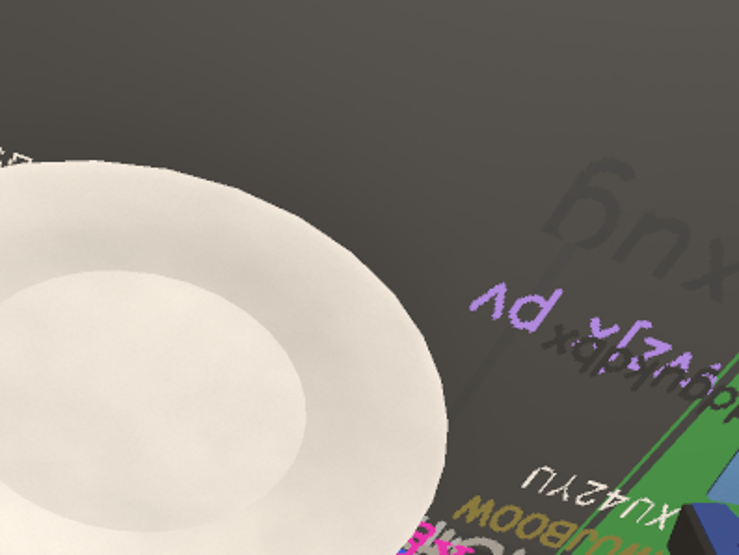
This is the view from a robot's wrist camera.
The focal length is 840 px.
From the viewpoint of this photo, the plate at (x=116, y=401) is 24.2 centimeters away.
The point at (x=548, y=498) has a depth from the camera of 28.5 centimeters.
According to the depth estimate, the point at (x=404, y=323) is 21.4 centimeters from the camera.
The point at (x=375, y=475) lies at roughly 25.3 centimeters from the camera.
